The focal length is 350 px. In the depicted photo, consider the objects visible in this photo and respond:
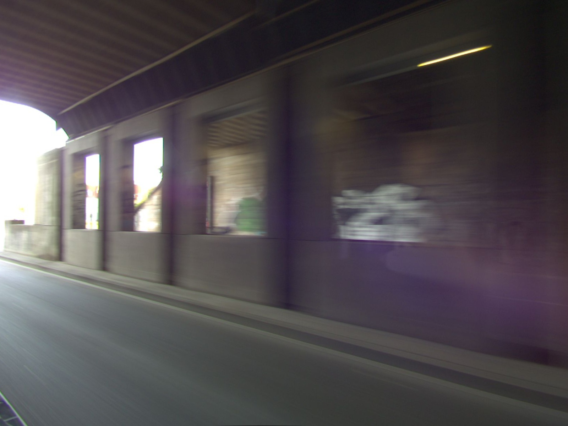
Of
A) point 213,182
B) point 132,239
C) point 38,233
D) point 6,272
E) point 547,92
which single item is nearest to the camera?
point 547,92

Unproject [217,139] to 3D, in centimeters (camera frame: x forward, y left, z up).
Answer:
(734, 139, 149)

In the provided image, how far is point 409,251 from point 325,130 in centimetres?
195

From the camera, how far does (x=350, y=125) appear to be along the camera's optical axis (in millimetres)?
5347

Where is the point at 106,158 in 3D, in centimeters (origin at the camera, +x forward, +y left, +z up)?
(934, 483, 143)

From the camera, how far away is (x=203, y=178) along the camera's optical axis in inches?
276

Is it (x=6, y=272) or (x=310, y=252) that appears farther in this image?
(x=6, y=272)

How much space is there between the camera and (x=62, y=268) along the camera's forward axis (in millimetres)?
9619

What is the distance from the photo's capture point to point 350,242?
189 inches

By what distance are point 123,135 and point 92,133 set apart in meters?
1.65

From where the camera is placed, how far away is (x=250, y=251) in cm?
593

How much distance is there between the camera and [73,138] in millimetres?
10554

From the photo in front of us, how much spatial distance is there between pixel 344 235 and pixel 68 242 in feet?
31.6

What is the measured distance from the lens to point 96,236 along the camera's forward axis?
958 centimetres

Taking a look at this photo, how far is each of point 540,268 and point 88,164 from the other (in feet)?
38.4

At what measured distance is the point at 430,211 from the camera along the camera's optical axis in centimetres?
1031

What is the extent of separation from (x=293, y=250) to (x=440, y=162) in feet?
21.4

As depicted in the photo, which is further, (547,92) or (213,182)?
(213,182)

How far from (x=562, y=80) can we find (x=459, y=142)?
6.62 metres

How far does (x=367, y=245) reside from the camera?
15.3 ft

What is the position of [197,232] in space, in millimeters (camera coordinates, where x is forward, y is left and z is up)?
(6807, 1686, -372)

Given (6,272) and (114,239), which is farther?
(6,272)

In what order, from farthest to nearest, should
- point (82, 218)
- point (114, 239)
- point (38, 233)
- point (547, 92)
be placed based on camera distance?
point (38, 233) → point (82, 218) → point (114, 239) → point (547, 92)
